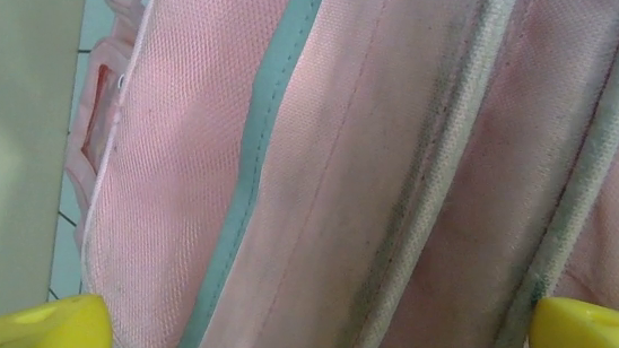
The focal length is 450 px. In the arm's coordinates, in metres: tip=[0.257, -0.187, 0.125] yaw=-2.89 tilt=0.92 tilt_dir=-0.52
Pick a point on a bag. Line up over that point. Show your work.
Bag: pixel (346, 46)
Spot straight below the gripper: (370, 307)
Offset right in the image ≈ -0.003 m
Offset up in the image ≈ 0.064 m
Image right, in the arm's axes = (cos(yaw), sin(yaw)) = (cos(-2.89), sin(-2.89)) = (-0.969, -0.249)
Image up, in the arm's axes = (-sin(yaw), cos(yaw)) = (0.249, -0.969)
Move = offset right · image right + offset up · image up = -0.003 · (-0.969, -0.249) + 0.064 · (0.249, -0.969) = (0.019, -0.061) m
New position = tip + move = (0.257, -0.187) + (0.019, -0.061) = (0.276, -0.248) m
Length of the move = √(0.019² + (-0.061)²) = 0.064 m
Lined up to begin with (within 0.02 m)? 0.064 ≥ 0.02, so no
